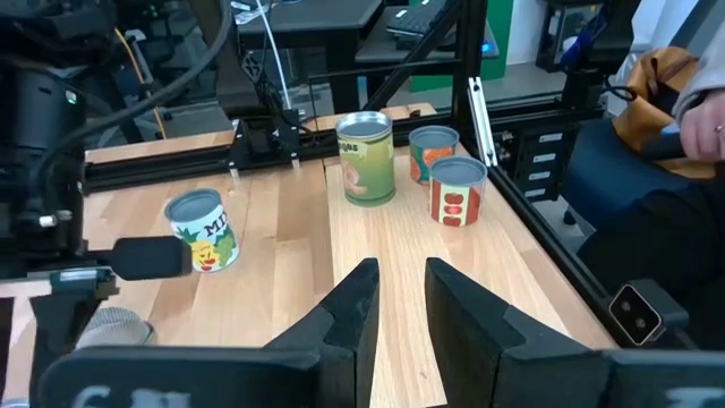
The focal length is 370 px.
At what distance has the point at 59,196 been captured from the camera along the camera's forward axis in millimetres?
220

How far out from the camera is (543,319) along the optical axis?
322 mm

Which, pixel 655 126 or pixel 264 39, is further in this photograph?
pixel 655 126

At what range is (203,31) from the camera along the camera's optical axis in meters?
0.479

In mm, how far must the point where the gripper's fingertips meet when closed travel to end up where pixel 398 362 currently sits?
222

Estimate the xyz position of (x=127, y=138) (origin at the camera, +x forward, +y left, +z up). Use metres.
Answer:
(2.025, 1.327, 0.381)

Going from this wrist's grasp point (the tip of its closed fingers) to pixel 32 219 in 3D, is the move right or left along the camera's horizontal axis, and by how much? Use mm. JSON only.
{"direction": "left", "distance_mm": 190}

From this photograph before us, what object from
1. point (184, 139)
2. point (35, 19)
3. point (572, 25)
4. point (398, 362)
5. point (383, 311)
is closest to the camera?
point (35, 19)

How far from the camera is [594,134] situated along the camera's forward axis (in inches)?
46.57

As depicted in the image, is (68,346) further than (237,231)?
No

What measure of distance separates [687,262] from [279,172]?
2.160ft

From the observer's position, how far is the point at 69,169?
0.232 m

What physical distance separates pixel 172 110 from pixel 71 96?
10.788ft

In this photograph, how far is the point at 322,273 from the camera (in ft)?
1.460

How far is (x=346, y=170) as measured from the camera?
44.8cm

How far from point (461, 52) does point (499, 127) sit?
0.539 ft

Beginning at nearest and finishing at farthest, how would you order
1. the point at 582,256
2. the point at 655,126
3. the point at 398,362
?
the point at 398,362 → the point at 582,256 → the point at 655,126

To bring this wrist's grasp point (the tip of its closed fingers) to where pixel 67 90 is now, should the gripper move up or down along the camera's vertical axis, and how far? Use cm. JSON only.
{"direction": "up", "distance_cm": 9.5}

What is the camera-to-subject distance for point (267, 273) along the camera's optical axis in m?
0.452

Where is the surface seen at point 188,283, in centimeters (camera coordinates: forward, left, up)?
(44.9, 21.8, -9.4)

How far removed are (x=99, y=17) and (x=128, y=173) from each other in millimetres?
479

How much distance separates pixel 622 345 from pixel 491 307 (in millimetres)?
366

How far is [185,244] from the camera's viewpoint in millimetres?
246

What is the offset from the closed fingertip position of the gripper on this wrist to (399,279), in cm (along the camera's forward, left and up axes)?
(26.2, -2.4, -5.4)

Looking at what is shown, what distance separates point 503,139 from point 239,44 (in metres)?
0.497

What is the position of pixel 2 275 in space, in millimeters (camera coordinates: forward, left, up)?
(205, 205, -39)

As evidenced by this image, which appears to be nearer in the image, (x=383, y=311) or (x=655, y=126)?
(x=383, y=311)
